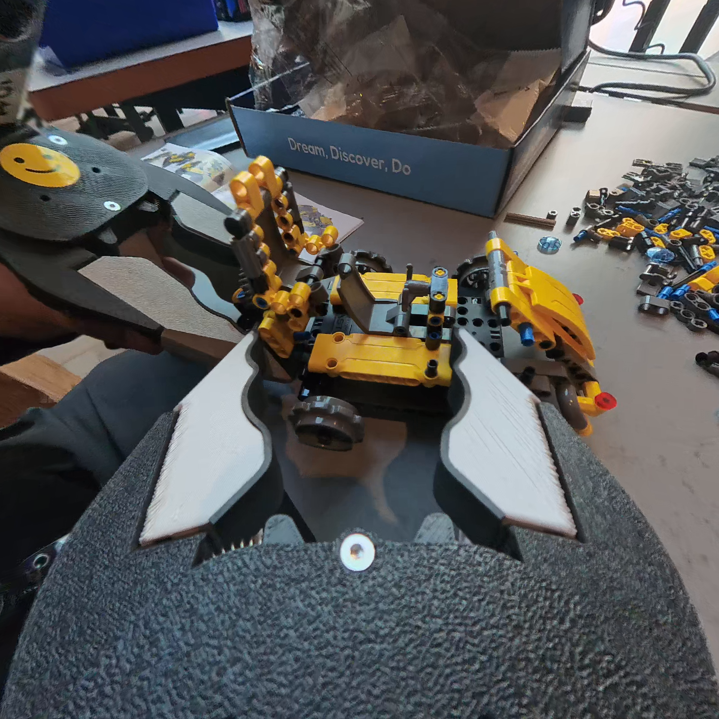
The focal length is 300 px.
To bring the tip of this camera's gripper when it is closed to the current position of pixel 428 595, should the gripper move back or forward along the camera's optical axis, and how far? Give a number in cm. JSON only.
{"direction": "back", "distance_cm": 10.6}

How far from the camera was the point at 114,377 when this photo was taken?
299 mm

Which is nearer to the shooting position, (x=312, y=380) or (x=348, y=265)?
(x=348, y=265)

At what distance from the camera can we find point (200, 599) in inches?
1.81

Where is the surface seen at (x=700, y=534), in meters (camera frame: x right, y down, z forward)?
(0.145, 0.075, 0.129)

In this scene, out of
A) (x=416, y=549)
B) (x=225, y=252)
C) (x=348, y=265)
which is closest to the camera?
(x=416, y=549)

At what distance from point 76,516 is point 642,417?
1.081 ft

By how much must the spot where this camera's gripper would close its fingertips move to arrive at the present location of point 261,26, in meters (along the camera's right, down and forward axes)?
(-0.097, -0.316, 0.146)

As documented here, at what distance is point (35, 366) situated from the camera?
699 millimetres

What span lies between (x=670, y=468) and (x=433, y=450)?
0.362ft

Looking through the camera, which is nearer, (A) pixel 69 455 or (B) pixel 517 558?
(B) pixel 517 558

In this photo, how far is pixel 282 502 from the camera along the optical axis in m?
0.159

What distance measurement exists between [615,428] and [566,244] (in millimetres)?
157

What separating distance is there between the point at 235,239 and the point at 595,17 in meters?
2.737

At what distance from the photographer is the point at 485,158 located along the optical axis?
235mm

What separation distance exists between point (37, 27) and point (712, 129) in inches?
21.47

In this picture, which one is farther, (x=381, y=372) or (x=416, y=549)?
(x=381, y=372)

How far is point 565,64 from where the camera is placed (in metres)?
0.274

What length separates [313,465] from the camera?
6.40 inches

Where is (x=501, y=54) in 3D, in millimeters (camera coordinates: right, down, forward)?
(134, -287, 284)

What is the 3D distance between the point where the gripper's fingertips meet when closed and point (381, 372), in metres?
0.028

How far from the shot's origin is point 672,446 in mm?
149

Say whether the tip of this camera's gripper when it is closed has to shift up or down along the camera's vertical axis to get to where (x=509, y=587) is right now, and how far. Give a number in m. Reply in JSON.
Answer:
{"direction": "down", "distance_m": 0.050}

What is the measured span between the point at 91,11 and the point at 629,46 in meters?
2.040

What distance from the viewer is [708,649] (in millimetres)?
102

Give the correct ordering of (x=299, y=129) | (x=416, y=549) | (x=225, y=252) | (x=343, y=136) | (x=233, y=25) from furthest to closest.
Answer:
(x=233, y=25)
(x=299, y=129)
(x=343, y=136)
(x=225, y=252)
(x=416, y=549)

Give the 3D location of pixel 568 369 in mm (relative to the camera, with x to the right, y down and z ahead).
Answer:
(100, 5, 145)
